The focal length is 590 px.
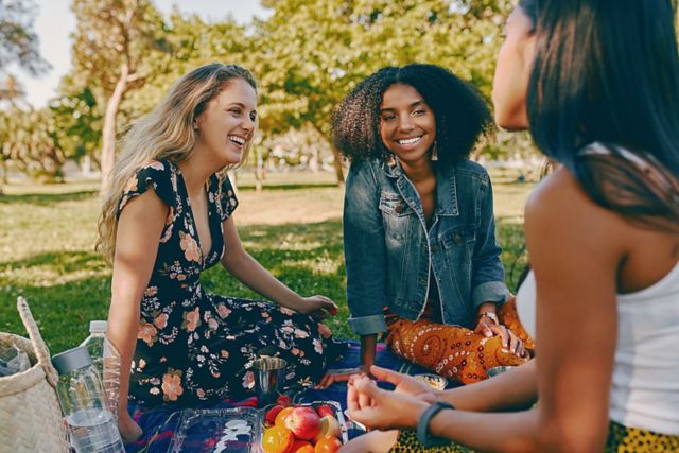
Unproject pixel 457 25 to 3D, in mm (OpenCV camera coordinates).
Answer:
(4305, -7296, 21516)

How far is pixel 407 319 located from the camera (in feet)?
13.1

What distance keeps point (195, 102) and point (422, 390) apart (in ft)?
7.39

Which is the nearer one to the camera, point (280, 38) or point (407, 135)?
point (407, 135)

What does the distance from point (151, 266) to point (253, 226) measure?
35.2ft

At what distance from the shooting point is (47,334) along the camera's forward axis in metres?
5.59

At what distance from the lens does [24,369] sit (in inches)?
92.7

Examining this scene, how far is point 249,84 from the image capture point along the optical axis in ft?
12.4

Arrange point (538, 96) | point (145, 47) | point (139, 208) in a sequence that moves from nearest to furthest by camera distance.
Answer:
1. point (538, 96)
2. point (139, 208)
3. point (145, 47)

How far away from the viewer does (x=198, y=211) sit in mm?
3672

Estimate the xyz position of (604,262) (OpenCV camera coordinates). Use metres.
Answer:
(0.56, 0.08, 1.25)

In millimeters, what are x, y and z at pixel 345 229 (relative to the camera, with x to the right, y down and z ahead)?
(38, 21, 3879)

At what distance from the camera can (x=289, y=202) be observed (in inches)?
819

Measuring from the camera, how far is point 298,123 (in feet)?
82.5

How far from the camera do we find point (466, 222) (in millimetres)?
3980

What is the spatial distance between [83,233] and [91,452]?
440 inches

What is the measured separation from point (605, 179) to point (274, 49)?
2227 cm

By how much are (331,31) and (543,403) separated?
20.8 m

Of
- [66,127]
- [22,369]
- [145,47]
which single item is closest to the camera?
[22,369]

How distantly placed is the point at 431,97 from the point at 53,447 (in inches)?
110

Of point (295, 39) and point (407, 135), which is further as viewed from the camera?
point (295, 39)

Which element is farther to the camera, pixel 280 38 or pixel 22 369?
pixel 280 38

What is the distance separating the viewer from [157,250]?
3.17 metres
